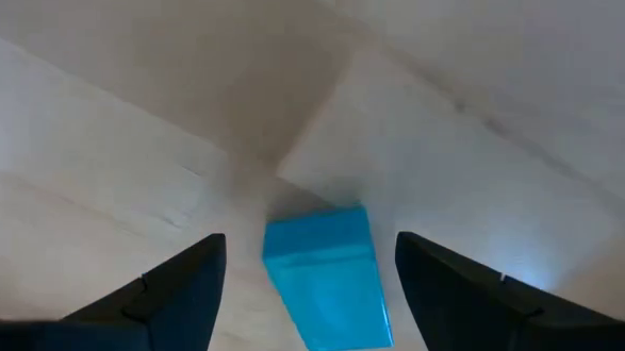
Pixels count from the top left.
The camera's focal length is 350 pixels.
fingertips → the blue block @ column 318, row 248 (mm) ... 5
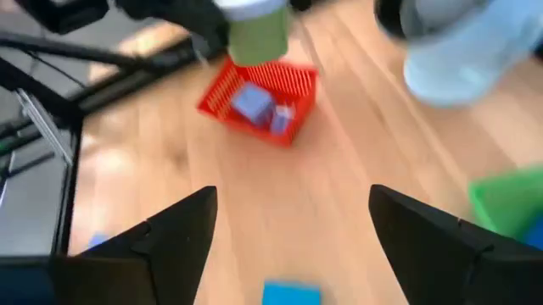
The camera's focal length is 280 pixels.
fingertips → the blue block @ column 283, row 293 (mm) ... 229
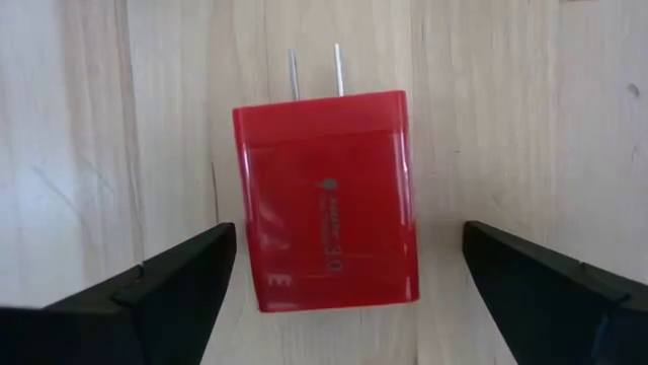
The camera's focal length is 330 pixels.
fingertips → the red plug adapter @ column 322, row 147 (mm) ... 40
